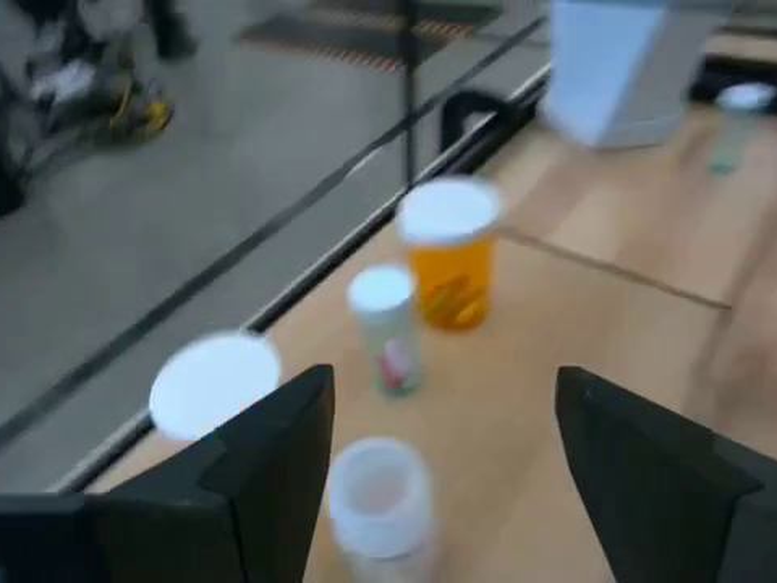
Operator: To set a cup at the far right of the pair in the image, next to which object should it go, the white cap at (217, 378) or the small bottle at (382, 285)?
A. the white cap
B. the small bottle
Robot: B
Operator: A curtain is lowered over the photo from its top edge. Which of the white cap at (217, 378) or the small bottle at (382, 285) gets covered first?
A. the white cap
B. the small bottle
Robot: B
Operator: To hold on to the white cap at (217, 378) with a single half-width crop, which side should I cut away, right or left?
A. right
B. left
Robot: A
